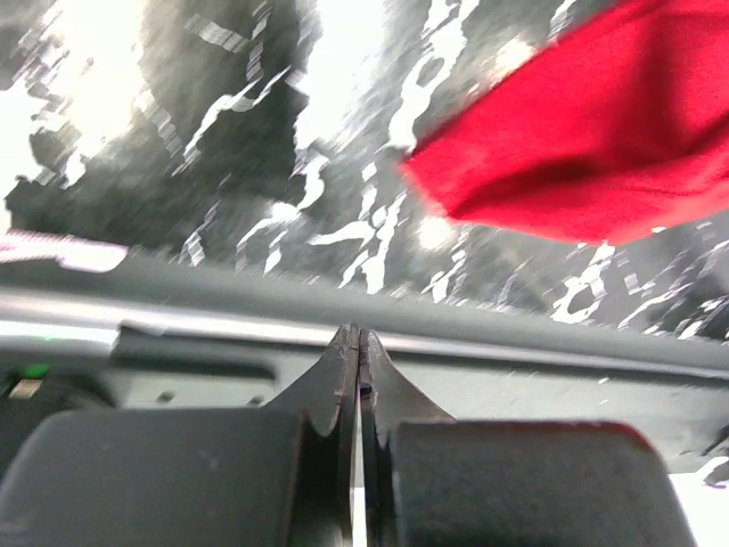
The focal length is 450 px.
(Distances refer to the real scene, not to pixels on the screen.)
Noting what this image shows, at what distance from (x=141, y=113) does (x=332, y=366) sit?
0.325 ft

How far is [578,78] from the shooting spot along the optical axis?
15.8cm

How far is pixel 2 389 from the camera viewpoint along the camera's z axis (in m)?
0.16

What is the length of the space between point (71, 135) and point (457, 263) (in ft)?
0.50

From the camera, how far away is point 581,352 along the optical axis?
10.70 inches

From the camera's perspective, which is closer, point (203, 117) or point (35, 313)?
point (203, 117)

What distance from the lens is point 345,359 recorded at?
0.353 ft

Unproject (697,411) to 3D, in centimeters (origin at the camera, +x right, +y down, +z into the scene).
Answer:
(27.0, 10.9, 35.7)

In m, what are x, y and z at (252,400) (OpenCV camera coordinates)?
(-0.057, 0.062, 0.222)

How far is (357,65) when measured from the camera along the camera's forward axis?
0.14 meters

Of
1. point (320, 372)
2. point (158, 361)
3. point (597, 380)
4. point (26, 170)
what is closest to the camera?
point (320, 372)

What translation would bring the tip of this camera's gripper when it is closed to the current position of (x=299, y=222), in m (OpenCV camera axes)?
(-0.024, -0.040, 0.022)

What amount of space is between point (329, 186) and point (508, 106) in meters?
0.07

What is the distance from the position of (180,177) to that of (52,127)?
0.04m

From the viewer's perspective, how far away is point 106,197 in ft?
0.48

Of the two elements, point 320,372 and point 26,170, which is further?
point 26,170

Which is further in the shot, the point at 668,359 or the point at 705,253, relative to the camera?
the point at 668,359

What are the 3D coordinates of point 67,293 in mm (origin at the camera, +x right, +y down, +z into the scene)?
(-116, 6, 170)

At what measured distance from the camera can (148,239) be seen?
0.16 metres

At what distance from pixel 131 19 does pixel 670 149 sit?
19.7 cm

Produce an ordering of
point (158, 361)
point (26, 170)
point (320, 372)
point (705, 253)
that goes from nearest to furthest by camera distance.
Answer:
1. point (320, 372)
2. point (26, 170)
3. point (158, 361)
4. point (705, 253)

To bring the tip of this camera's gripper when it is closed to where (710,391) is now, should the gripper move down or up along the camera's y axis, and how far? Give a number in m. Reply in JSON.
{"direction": "down", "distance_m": 0.070}

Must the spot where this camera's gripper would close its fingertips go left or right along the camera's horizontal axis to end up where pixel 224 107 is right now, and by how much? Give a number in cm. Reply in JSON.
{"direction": "left", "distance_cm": 4.3}

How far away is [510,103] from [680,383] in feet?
0.93

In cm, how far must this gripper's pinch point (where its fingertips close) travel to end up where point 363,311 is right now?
5.9

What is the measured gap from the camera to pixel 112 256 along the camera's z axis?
16.6 cm

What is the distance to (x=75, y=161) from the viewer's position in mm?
139
